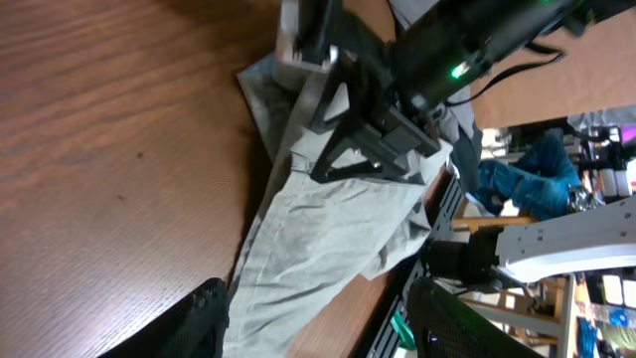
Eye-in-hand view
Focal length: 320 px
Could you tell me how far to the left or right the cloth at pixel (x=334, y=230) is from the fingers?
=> 1.5 centimeters right.
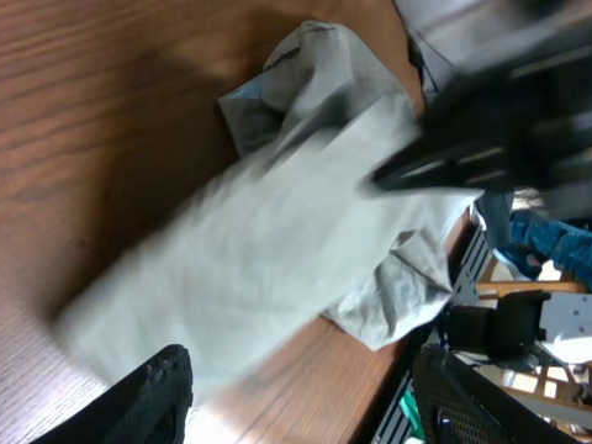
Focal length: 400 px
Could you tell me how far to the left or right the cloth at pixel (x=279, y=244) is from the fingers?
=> 1.5 centimeters left.
